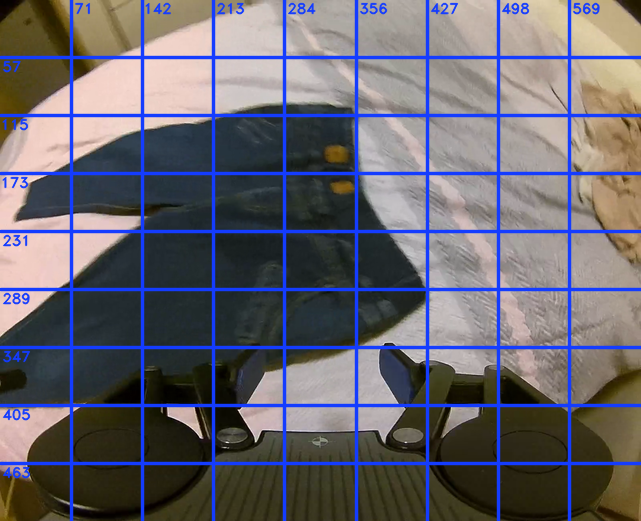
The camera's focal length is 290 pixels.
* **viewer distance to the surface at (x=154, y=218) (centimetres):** 38
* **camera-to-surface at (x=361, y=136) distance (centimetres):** 42
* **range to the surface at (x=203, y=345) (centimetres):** 31
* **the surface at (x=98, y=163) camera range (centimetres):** 47
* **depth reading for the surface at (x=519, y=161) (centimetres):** 37
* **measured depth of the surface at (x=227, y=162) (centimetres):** 41
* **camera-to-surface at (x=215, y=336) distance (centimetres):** 31
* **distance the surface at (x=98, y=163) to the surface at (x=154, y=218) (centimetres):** 29
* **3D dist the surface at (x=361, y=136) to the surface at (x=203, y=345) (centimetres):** 36
